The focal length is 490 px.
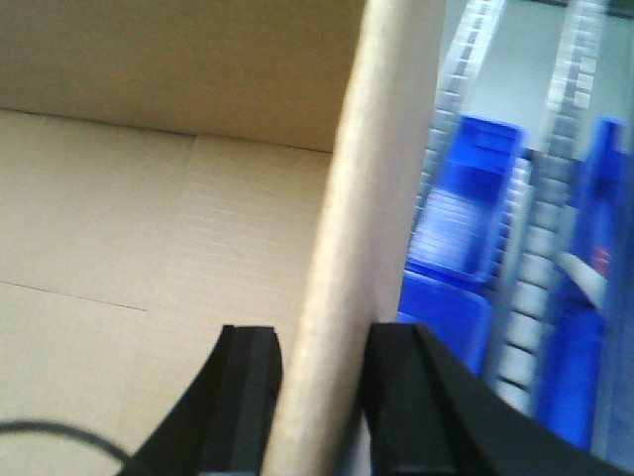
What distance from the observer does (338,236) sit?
0.283ft

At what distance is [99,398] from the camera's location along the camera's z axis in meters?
0.308

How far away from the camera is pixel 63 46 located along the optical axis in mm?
225

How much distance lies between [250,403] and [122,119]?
0.969 feet

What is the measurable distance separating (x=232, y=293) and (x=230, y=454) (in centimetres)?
24.5

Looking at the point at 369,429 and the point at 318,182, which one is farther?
the point at 318,182

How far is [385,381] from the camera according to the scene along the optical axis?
0.089 m

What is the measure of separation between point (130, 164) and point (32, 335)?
0.129 m

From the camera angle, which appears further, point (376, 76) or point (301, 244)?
point (301, 244)

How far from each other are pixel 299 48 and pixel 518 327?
423mm

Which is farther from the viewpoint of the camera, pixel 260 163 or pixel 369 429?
pixel 260 163

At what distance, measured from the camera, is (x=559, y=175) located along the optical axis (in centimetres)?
64.2

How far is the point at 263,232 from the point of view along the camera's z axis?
12.45 inches

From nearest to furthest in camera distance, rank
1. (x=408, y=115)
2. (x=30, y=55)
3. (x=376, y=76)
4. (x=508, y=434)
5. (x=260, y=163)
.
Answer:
(x=508, y=434)
(x=376, y=76)
(x=408, y=115)
(x=30, y=55)
(x=260, y=163)

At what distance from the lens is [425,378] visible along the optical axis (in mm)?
88

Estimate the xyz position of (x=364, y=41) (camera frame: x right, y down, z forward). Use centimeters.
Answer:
(0.9, -3.5, 9.5)

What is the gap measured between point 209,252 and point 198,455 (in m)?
0.252

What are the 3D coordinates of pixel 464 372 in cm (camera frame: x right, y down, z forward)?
(2.6, 2.7, 8.8)

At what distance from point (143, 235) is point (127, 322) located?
5.8cm

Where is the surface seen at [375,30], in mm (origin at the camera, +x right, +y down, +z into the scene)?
(12, -37, 95)

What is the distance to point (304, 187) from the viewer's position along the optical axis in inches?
12.45

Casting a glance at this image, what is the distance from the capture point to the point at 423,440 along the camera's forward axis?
0.243ft

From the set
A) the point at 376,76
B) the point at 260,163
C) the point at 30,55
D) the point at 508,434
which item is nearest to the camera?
the point at 508,434
